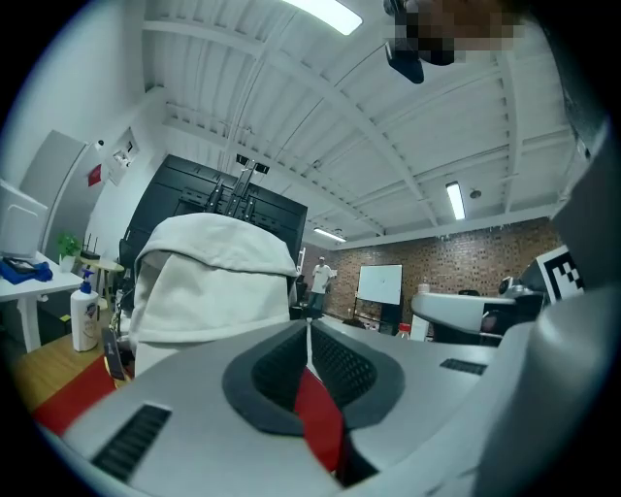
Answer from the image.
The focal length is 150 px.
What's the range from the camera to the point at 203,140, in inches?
70.2 inches, roughly.
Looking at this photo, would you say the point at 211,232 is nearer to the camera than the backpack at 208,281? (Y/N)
N
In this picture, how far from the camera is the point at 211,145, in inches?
I'd estimate 76.5 inches.
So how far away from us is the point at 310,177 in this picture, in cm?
The point at 310,177 sits about 287.7 centimeters away.
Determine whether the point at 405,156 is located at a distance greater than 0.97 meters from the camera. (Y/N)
Y
